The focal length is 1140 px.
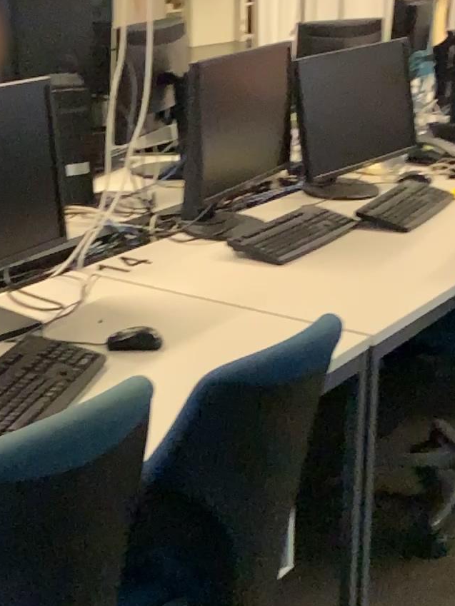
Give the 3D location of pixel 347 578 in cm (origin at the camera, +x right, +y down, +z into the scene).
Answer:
(26, 61, 251)

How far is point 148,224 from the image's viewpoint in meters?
3.11

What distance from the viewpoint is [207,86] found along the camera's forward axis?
2.89 metres

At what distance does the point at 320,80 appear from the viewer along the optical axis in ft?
11.0

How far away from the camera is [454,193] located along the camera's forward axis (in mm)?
3446

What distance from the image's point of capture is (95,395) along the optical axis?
1.33 m

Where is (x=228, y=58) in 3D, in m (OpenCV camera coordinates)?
(0.00, -0.64, 2.95)

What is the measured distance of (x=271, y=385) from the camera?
5.33 feet

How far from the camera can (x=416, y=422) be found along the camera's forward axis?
3.52 meters

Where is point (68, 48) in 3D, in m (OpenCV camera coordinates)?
(-0.45, -0.72, 3.22)

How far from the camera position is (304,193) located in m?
3.41

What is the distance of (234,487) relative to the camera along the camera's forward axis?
1680 millimetres

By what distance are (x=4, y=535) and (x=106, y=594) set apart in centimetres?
22
